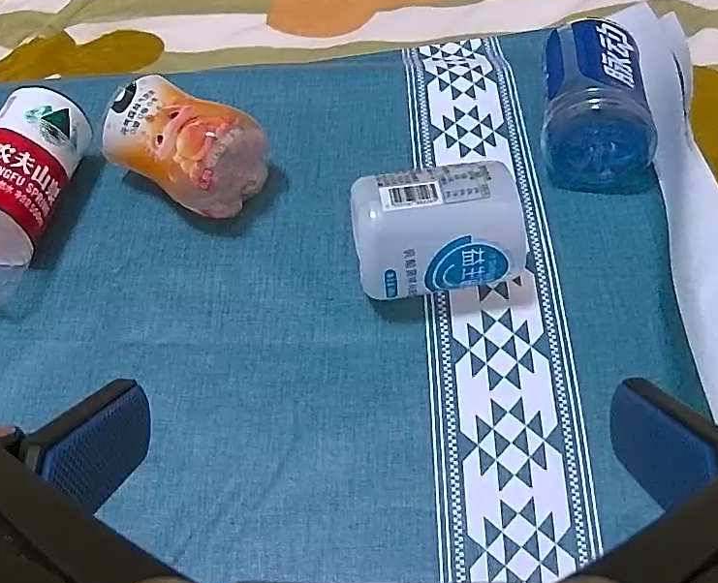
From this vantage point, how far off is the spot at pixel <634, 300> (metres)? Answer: 0.352 metres
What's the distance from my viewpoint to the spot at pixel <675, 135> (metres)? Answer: 0.353 metres
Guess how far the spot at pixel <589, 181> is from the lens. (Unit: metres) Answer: 0.387 metres
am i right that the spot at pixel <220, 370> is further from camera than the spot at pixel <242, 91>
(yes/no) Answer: no
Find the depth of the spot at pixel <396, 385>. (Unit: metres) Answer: 0.336 metres
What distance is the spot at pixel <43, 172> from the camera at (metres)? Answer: 0.364 metres
